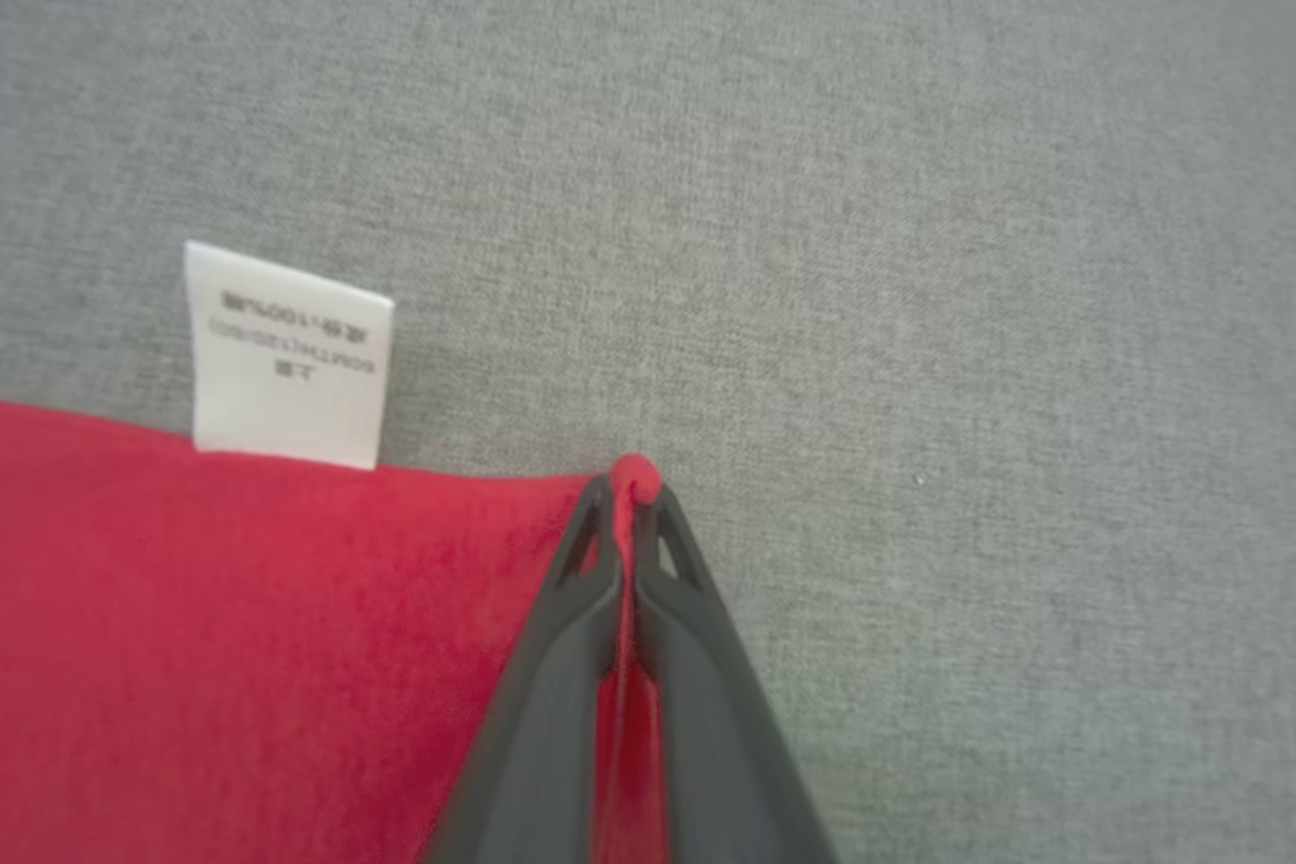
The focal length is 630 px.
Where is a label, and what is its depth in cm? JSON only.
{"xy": [292, 329], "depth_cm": 8.4}
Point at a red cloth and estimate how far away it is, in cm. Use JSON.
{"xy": [151, 646], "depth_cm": 9.0}
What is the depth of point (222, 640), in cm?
9.2
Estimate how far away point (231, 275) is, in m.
0.078
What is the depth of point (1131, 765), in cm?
11.3
